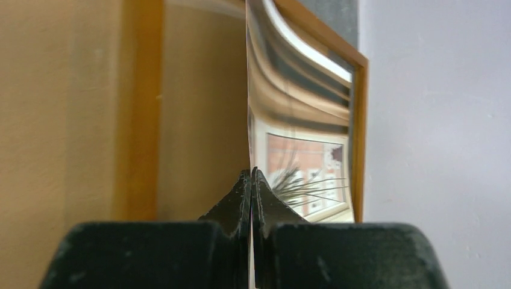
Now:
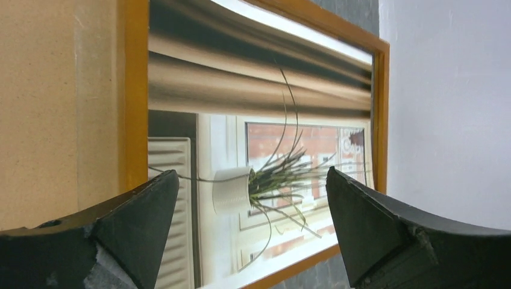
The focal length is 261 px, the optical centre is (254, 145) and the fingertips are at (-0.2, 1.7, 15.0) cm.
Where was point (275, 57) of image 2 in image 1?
[280, 66]
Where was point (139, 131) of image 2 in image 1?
[148, 131]
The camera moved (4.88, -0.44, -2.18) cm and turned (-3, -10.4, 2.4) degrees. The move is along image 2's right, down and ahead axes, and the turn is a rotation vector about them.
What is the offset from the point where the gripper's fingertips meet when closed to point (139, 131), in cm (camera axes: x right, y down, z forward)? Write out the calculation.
Same point in image 1: (148, 131)
Lens distortion: small
Corrected for the turn = (148, 131) rotated by (3, 10.4, -2.4) degrees = (199, 122)
Parallax in x = 199 - 139 = 60 px
Pixels from centre = 199 - 254 = -55 px
Depth = (focal length * move right - pixels from centre * move ahead) / parallax = (261 * 4.88 - (-55) * (-2.18)) / 60 = (1273.68 - 119.9) / 60 = 1153.78 / 60 = 19.2 cm
Right of the camera = (x - centre x) * depth / focal length = (139 - 254) * 19.2 / 261 = -8.5 cm
Down from the camera = (y - centre y) * depth / focal length = (131 - 145) * 19.2 / 261 = -1.0 cm
From the fingertips = (right, down, depth) - fingertips = (-8.5, -1.0, 19.2) - (-0.2, 1.7, 15.0) = (-8.3, -2.7, 4.2) cm
Would closing now pinch that exact spot? no
